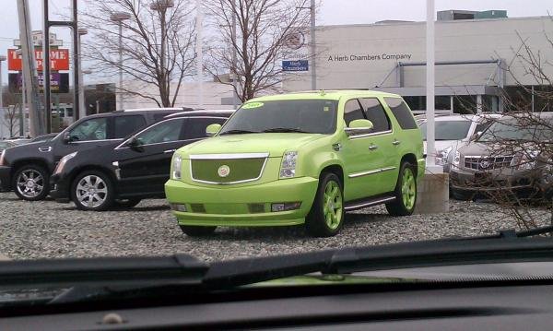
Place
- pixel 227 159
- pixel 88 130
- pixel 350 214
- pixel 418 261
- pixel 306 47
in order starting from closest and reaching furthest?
pixel 418 261 → pixel 227 159 → pixel 350 214 → pixel 88 130 → pixel 306 47

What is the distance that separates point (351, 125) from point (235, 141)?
1.49 meters

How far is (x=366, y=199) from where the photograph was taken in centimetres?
1030

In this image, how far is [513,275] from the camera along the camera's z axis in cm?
227

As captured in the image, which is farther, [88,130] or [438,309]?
[88,130]

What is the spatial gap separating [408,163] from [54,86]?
115ft

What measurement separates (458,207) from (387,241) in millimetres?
4080

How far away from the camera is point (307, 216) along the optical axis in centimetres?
896

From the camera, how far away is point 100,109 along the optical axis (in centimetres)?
5703

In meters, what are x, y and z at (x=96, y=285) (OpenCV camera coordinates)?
(-0.43, 0.29, 1.95)

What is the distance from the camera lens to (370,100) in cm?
1083

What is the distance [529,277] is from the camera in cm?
225

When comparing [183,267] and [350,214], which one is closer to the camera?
[183,267]

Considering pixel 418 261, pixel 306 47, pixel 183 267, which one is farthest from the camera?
pixel 306 47

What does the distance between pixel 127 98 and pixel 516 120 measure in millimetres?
25847

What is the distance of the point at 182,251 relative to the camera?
8.71 metres

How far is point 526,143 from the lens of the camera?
7680 millimetres

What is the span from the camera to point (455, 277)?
7.41 feet

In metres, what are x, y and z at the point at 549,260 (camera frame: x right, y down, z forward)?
(0.83, 0.29, 2.45)

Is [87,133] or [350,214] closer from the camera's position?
[350,214]

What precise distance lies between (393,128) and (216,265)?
355 inches

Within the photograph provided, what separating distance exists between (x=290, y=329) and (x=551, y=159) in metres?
6.21

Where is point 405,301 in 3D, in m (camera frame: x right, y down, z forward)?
(0.33, 0.35, 2.04)
